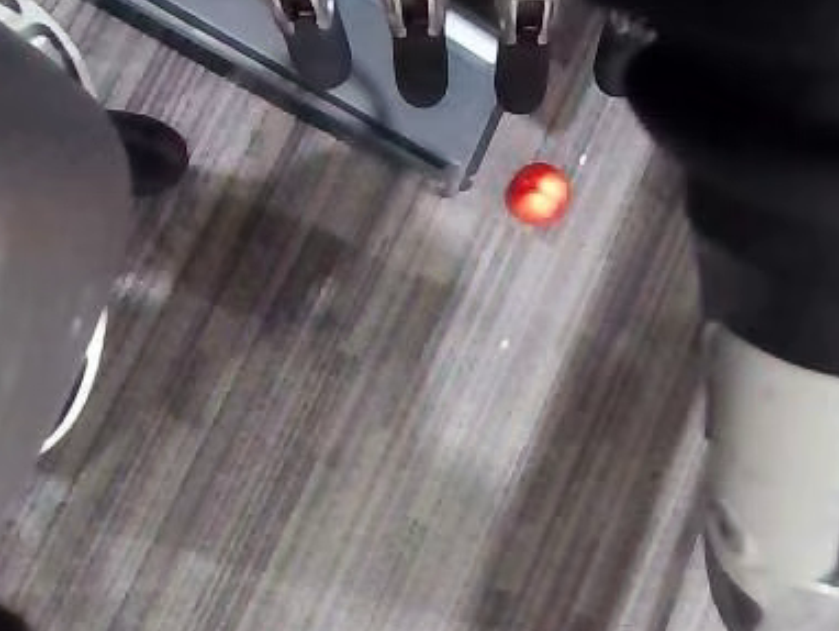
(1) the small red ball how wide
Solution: around 59 millimeters
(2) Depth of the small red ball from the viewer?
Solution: around 611 millimeters
